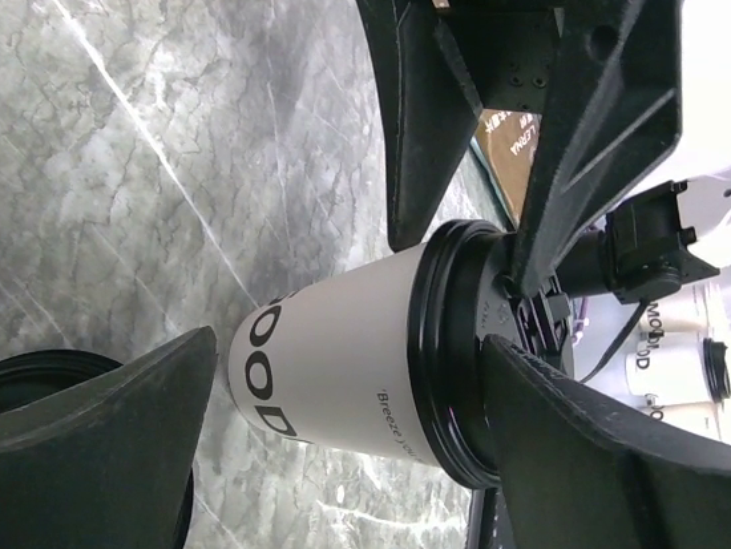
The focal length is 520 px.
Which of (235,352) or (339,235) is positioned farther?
(339,235)

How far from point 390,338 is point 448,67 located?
4.21 inches

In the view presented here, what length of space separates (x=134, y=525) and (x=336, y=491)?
17.4 cm

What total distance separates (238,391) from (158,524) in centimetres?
10.5

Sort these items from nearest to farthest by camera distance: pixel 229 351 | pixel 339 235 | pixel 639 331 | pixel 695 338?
pixel 229 351, pixel 339 235, pixel 695 338, pixel 639 331

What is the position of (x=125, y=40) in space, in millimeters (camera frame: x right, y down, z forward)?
(-98, -95, 212)

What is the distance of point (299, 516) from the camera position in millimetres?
239

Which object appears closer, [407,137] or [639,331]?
[407,137]

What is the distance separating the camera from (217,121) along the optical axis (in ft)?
0.794

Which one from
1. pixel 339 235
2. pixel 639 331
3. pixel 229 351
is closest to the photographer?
pixel 229 351

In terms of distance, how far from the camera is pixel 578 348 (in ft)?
1.911

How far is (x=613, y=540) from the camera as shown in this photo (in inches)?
2.71

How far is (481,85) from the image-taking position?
21.4 centimetres

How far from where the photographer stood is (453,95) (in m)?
0.203

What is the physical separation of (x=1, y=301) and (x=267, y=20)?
19.7cm

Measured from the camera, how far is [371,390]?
162mm

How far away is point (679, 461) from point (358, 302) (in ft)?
0.403

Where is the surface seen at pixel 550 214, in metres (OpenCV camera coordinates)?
(0.057, -0.018, 0.159)

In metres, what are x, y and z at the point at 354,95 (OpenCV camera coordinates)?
(-0.007, -0.114, 0.333)

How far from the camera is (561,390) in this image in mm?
98

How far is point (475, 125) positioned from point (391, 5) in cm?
6.8

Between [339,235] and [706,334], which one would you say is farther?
[706,334]

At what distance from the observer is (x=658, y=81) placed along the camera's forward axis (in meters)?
0.160
